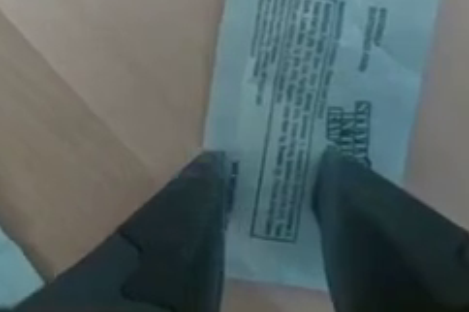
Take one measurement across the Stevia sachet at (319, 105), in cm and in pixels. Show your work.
Actual size ≈ 3.5 cm
Edge pixels: (211, 86), (415, 123)
Apparent size = √((415 - 211)² + (123 - 86)²) = 207 px
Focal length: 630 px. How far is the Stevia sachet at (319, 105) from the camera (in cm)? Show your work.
Depth = focal length · actual size / apparent size = 630 · 3.5 / 207 = 10.7 cm
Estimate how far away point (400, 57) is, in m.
0.104
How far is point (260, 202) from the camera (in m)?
0.108
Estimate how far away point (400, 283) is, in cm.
7.5
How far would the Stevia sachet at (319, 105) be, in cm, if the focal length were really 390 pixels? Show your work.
Depth = focal length · actual size / apparent size = 390 · 3.5 / 207 = 6.6 cm
